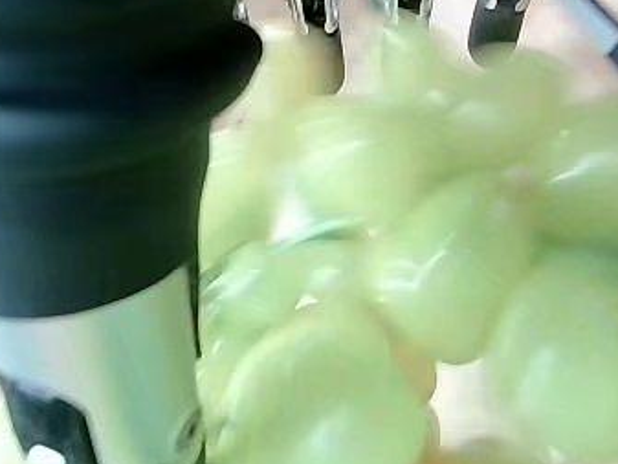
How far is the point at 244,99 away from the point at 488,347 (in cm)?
8.0

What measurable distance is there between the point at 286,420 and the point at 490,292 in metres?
0.04

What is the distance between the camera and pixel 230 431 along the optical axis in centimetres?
10.2

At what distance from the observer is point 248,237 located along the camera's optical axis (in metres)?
0.12

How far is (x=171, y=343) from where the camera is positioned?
3.10 inches

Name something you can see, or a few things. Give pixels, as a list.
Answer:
- green grapes (501, 292)

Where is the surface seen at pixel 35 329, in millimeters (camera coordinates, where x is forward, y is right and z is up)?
(70, -32, -11)

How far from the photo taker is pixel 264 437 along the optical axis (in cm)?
10.0

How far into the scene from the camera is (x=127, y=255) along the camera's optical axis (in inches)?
2.64

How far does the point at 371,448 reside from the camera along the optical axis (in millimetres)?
97

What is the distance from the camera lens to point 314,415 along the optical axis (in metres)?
0.10

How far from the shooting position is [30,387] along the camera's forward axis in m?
0.08

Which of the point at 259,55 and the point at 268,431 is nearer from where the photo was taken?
the point at 259,55

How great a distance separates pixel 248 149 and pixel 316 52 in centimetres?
4.2

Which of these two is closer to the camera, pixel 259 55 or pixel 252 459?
pixel 259 55

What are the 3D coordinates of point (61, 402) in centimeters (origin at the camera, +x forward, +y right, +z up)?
(7.7, -3.2, -2.2)
